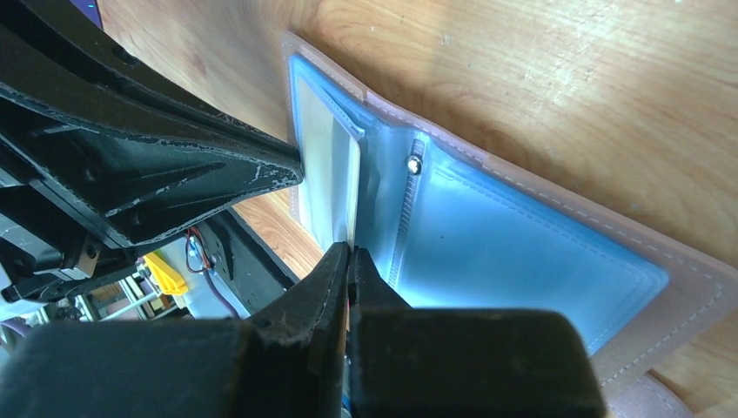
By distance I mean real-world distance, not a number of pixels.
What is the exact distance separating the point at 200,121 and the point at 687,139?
15.2 centimetres

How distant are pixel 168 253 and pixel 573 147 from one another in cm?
71.6

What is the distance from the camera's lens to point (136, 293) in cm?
402.0

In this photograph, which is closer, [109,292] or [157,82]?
[157,82]

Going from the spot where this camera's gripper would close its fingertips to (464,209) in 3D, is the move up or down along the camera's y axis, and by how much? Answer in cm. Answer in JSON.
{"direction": "up", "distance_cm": 1.7}

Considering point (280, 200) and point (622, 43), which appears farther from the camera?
point (280, 200)

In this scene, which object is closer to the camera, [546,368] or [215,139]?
[546,368]

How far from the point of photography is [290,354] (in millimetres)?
45

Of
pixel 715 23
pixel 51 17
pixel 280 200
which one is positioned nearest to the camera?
pixel 715 23

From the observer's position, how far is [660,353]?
89mm

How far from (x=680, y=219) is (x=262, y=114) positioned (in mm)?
176

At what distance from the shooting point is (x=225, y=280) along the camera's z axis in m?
0.412

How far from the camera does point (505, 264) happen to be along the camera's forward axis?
0.106 m

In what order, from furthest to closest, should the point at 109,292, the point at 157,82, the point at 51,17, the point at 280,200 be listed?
the point at 109,292 > the point at 280,200 > the point at 157,82 > the point at 51,17

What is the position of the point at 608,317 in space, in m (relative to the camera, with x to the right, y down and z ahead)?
(0.060, 0.027, 0.091)

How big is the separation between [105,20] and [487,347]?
436mm

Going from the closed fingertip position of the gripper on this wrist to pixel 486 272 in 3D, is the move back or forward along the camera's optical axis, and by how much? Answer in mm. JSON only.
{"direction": "back", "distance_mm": 37}

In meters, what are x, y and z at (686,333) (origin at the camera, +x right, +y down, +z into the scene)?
(0.073, 0.029, 0.084)

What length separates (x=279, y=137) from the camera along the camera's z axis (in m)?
0.193

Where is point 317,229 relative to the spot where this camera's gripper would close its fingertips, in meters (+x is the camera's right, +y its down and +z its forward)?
(-0.018, -0.007, 0.037)

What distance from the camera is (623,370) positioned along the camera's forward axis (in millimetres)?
96

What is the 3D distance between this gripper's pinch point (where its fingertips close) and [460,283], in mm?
47

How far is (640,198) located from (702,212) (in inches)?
0.42

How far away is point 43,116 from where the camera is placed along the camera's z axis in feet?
0.386

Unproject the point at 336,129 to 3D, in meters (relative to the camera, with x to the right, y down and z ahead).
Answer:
(-0.010, -0.027, 0.130)

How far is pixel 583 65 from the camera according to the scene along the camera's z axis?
0.261 feet

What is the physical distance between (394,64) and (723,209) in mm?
88
